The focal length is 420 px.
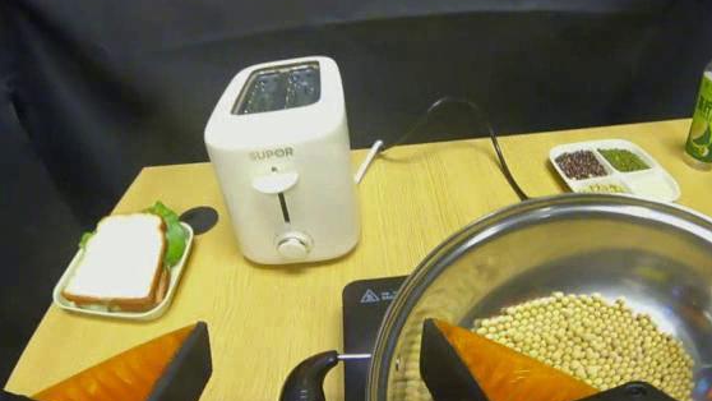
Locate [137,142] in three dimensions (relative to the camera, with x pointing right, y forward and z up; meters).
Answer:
(-0.353, 0.587, 0.101)

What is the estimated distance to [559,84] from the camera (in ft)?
1.969

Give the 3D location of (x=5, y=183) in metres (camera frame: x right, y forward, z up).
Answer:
(-0.558, 0.478, 0.014)

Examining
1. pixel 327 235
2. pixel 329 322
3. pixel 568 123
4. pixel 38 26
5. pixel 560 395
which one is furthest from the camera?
pixel 568 123

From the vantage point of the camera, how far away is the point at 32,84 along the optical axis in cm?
48.6

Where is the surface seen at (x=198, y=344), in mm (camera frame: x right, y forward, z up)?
(-55, 132, -60)

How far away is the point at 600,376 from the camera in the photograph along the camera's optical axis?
199 mm

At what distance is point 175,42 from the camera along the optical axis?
0.502 meters

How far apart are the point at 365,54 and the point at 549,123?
0.348m

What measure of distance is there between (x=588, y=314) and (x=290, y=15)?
1.720 feet

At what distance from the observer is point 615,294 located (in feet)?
0.803

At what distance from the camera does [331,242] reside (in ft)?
1.217

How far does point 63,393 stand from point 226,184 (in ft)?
0.856

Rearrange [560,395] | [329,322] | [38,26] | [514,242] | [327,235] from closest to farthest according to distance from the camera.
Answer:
[560,395] → [514,242] → [329,322] → [327,235] → [38,26]

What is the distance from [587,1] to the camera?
0.515 meters

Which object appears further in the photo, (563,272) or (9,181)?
(9,181)

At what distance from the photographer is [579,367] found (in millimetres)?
208

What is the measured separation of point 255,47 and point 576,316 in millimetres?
525

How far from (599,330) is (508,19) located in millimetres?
510

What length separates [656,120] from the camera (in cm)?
66.3

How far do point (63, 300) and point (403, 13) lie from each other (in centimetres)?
58.0

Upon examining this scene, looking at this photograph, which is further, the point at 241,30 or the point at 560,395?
the point at 241,30

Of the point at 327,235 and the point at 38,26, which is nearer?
the point at 327,235
